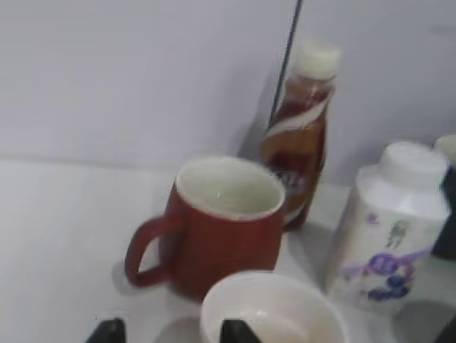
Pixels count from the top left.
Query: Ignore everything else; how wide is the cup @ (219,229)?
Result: Close to 8.4 cm.
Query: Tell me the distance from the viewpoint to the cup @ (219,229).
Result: Approximately 31.4 cm.
